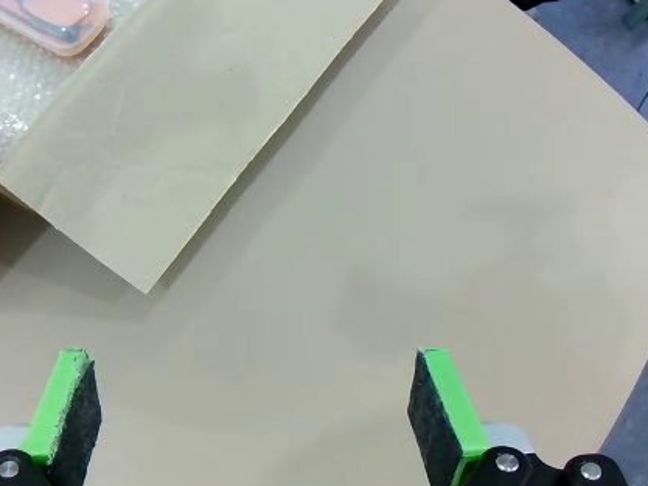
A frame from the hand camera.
* **farther one between the surface at [630, 140] and the surface at [193, 440]:** The surface at [630, 140].
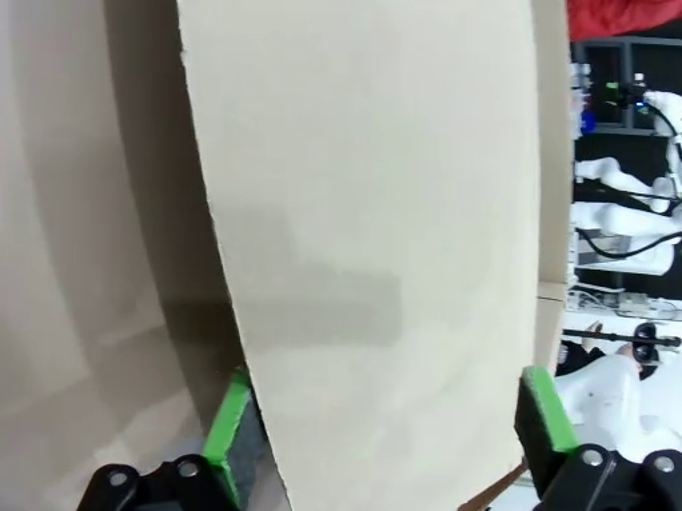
* **farther one between the surface at [649, 50] and the surface at [533, 64]:** The surface at [649, 50].
